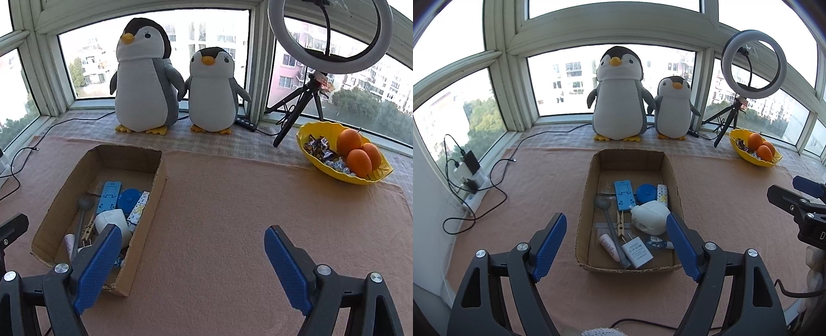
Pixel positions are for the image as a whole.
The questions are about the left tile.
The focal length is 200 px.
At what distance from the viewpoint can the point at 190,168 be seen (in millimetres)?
431

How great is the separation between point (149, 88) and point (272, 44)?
318 mm

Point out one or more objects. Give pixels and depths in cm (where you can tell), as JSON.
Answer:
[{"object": "tripod", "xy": [328, 17]}, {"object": "open cardboard box", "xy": [158, 179], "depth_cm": 34.1}]

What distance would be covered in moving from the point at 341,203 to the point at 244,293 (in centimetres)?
28.1

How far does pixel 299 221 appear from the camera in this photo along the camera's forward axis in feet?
1.115

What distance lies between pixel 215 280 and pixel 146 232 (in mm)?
132

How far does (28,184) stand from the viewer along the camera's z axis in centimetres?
38.1

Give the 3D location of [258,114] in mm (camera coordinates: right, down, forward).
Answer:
(146, -148, 536)

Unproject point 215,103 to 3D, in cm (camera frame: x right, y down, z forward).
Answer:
(2.1, -15.2, 46.2)

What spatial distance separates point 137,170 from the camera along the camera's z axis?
0.414 metres

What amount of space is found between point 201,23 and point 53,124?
23.74 inches

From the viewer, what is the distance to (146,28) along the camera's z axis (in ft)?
1.243

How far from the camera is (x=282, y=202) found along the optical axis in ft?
1.218

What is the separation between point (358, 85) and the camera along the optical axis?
1.479ft

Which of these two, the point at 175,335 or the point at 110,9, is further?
the point at 110,9

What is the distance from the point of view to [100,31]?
0.465 metres

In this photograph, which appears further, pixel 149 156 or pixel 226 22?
pixel 226 22
